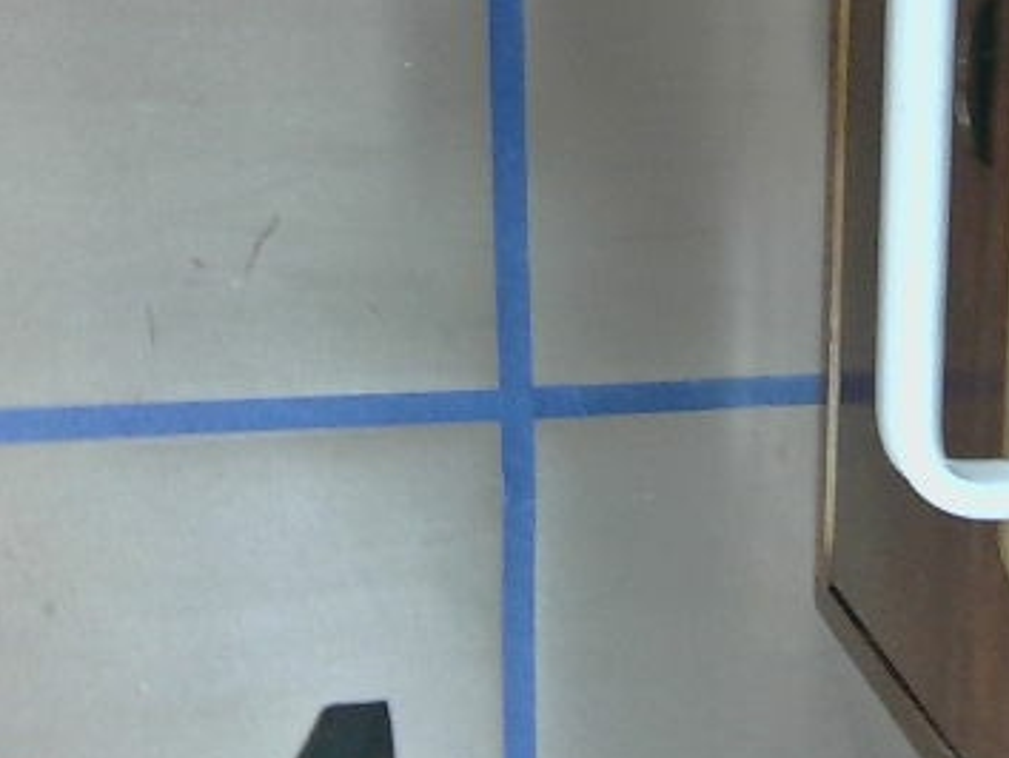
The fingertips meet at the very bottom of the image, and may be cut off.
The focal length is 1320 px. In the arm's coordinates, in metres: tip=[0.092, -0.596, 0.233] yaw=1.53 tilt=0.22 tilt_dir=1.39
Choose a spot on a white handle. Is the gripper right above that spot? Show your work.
White handle: pixel (927, 75)
Spot straight below the gripper: (557, 334)
Error right in the image ~ 0.051 m
Error up in the image ~ 0.076 m
Image right, in the arm's axes = (cos(yaw), sin(yaw)) = (cos(1.53), sin(1.53)) = (0.041, 0.999)
Image up, in the arm's axes = (-sin(yaw), cos(yaw)) = (-0.999, 0.041)
Move = error right * image right + error up * image up = 0.051 * (0.041, 0.999) + 0.076 * (-0.999, 0.041) = (-0.074, 0.054) m
Target = tip + move = (0.092, -0.596) + (-0.074, 0.054) = (0.018, -0.542) m
Length of the move = sqrt((-0.074)**2 + 0.054**2) = 0.092 m
Lined up (within 0.02 m)? 0.092 >= 0.02, so no
